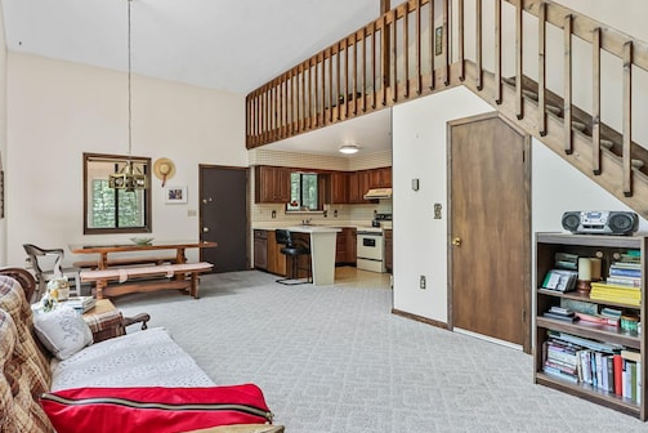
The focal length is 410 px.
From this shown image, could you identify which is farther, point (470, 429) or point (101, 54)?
point (101, 54)

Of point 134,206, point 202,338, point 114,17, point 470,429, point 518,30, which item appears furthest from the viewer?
point 134,206

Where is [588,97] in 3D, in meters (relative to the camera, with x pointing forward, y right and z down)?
(3.68, 2.41, -1.09)

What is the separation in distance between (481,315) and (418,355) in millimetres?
847

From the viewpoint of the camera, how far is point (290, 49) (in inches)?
269

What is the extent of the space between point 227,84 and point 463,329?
615cm

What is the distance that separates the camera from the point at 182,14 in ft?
19.0

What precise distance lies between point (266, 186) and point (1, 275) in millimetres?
6163

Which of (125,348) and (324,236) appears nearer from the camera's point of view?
(125,348)

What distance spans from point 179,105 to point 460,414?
22.8ft

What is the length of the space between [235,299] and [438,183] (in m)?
3.17

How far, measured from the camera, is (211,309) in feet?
16.9

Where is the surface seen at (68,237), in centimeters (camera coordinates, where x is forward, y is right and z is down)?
(666, -406, 33)

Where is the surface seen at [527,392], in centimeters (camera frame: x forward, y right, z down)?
(278, 137, 118)

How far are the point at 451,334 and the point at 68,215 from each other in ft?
19.8

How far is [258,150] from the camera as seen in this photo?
8070 mm

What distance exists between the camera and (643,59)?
2547 mm

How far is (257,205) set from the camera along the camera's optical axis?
8.39 m

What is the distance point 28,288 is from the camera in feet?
7.89

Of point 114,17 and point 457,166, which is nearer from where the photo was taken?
point 457,166

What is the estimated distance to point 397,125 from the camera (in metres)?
4.89

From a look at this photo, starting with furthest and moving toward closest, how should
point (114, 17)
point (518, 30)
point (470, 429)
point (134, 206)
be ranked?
point (134, 206), point (114, 17), point (518, 30), point (470, 429)

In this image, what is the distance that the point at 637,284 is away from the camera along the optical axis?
253cm
